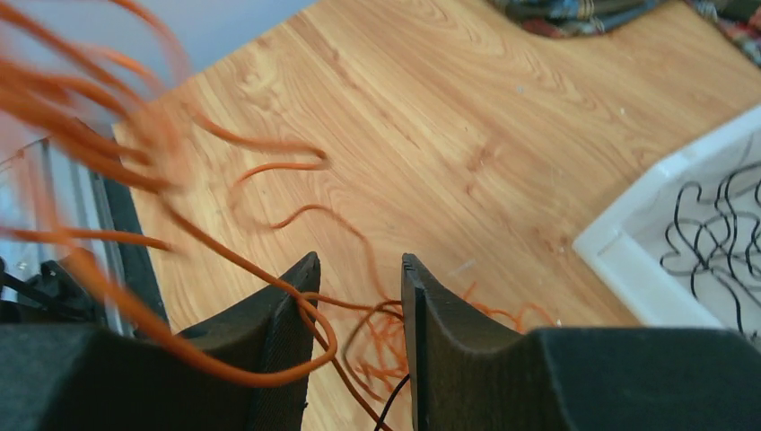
Tool tip moves 6.1 cm along its heading. Still short of the white plastic bin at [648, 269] afterwards? (Y/N)
Answer: N
Compute the distance along the gripper's forward axis from the finger tips to the plaid cloth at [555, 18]. A rough figure will do.
Answer: Around 28 cm
how much do we shift the wrist sideways to center the fingers on the white plastic bin
A rough figure will do.
Answer: Right by 15 cm
Work out how far left or right the plaid cloth is from the claw. A rough figure will do.
Answer: Right by 17 cm
